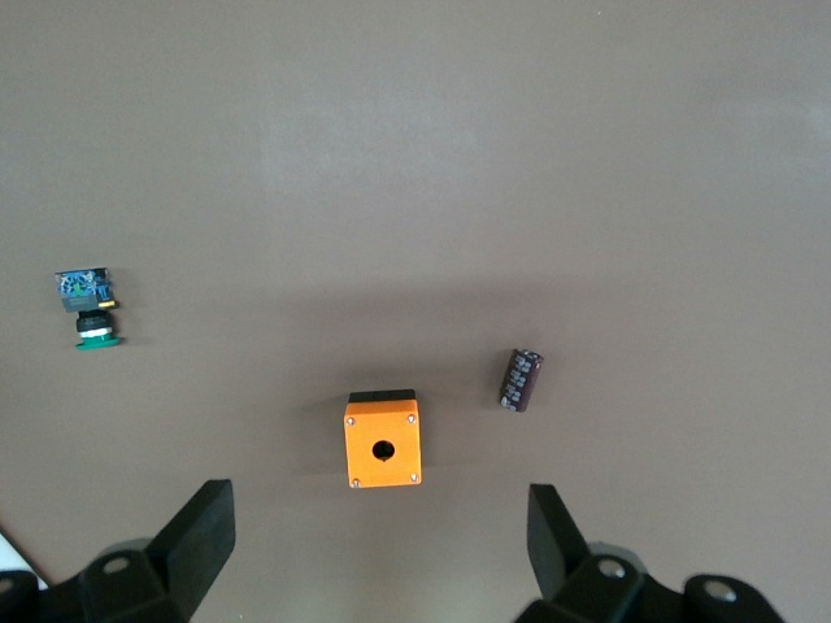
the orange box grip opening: 2.8 inches.
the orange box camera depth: 19.1 inches.
